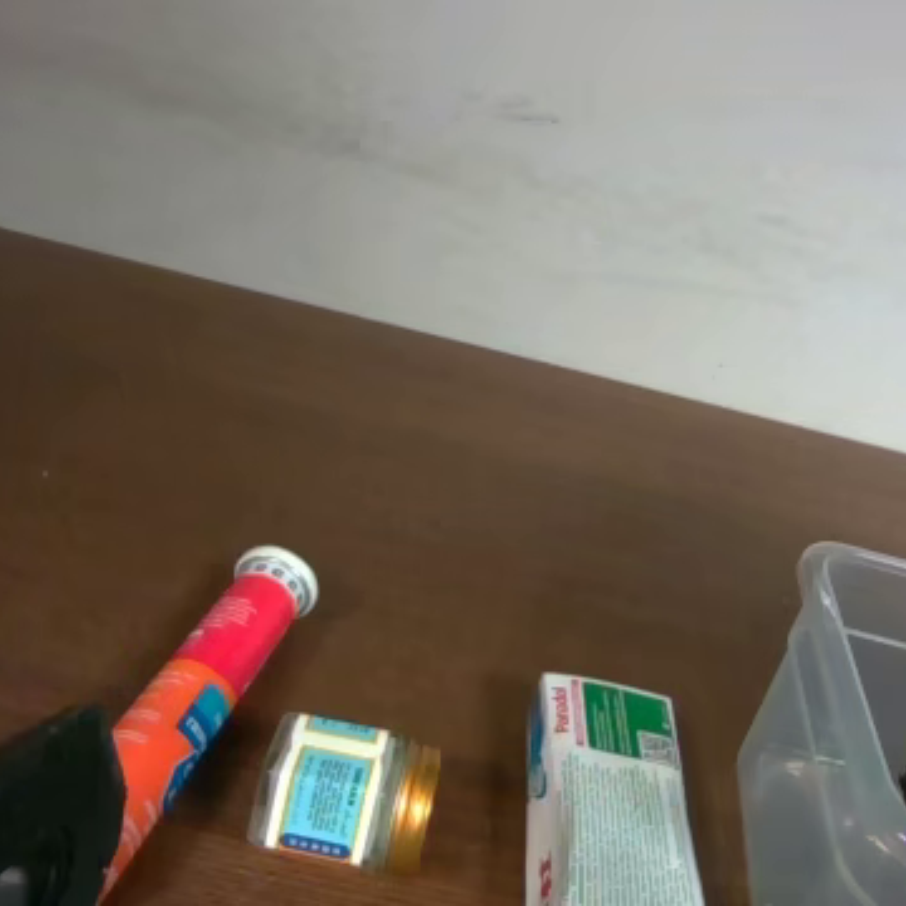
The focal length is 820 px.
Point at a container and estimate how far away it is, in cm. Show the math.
Location: (351, 776)
Opposite edges: (263, 774), (427, 811)
Span in pixels = √((427 - 263)² + (811 - 774)²) = 168 px
Actual span ≈ 4.9 cm
Distance = focal length · actual span / span in pixels = 820 · 4.9 / 168 = 23.9 cm
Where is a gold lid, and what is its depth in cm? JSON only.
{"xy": [424, 758], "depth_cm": 25.3}
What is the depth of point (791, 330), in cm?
60.1
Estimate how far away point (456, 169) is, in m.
0.565
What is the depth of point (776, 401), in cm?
62.9
